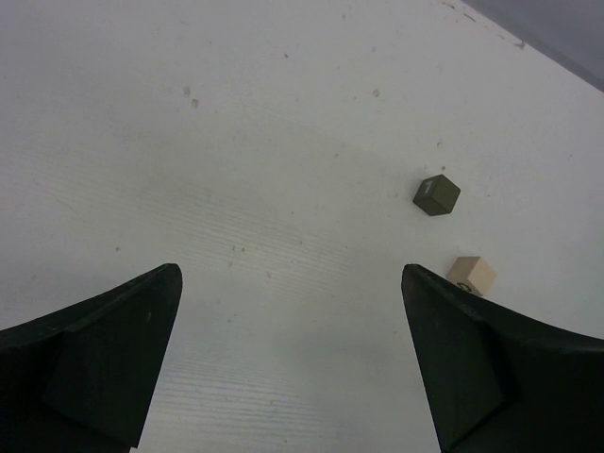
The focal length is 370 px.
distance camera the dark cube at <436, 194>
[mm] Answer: 360 mm or so.
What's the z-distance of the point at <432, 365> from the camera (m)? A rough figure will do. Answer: 0.12 m.
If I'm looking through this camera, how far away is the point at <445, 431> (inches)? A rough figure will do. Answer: It's about 4 in away.
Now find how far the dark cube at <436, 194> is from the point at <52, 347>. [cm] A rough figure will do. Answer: It comes to 34 cm.
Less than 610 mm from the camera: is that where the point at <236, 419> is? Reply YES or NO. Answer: YES
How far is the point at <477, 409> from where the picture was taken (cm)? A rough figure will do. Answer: 8 cm from the camera.
